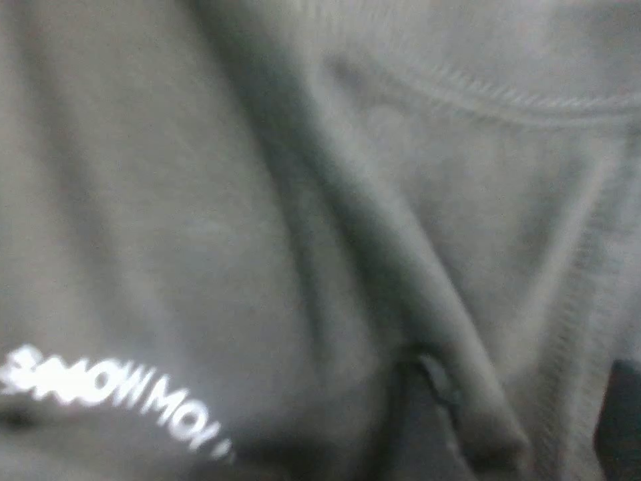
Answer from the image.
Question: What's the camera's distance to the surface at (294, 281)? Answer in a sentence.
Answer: The surface at (294, 281) appears at a camera distance of 13 cm.

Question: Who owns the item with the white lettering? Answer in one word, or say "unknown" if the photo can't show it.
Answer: Unknown

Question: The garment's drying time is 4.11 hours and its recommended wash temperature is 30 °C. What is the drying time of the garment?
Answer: The garment's drying time is 4.11 hours.

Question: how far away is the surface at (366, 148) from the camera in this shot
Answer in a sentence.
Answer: The depth of the surface at (366, 148) is 13 cm.

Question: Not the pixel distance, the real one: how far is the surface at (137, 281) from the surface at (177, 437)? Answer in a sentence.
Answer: distance from the surface at (137, 281) to the surface at (177, 437) is roughly 4 cm

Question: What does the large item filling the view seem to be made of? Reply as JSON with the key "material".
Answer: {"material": "fabric"}

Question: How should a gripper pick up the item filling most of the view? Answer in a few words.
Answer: Pinch a raised fold gently.

